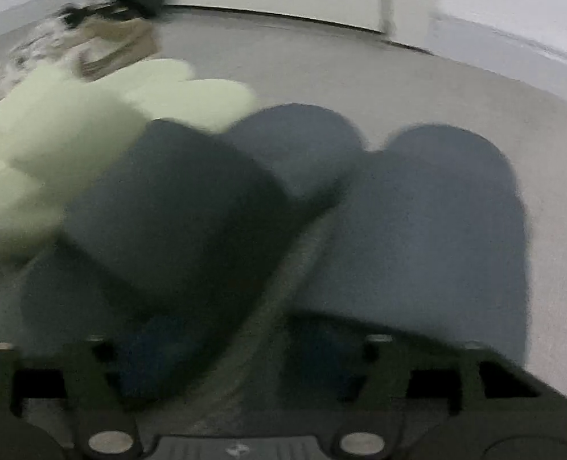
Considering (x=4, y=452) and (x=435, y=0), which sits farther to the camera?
(x=435, y=0)

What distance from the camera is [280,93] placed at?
42.6 cm

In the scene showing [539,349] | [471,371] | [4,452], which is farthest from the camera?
[539,349]

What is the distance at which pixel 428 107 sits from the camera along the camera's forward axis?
1.370 ft

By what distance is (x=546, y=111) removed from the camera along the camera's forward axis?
436mm

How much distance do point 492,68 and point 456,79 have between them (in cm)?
6.7

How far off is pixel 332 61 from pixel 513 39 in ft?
0.817

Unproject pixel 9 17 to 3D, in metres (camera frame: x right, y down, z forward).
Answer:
(-0.625, -0.488, 0.740)

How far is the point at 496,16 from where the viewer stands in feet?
1.483

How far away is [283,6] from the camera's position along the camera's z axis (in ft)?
1.996

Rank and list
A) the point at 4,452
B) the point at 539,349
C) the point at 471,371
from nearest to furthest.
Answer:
1. the point at 4,452
2. the point at 471,371
3. the point at 539,349

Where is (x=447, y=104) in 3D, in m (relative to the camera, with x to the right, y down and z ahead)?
(0.180, -0.132, 0.423)

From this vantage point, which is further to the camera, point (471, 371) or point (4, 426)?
point (471, 371)

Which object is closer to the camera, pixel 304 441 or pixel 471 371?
pixel 304 441

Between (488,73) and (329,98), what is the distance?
0.261 m

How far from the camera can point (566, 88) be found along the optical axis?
44.1cm

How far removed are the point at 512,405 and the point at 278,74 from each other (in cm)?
45.7

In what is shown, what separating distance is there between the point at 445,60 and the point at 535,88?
13.3 centimetres

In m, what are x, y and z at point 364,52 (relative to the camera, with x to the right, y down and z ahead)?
(0.113, -0.239, 0.535)

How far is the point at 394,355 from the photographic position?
0.284 feet

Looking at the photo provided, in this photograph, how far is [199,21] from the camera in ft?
2.093

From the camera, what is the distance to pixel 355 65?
496 mm

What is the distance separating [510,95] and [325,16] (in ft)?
0.975
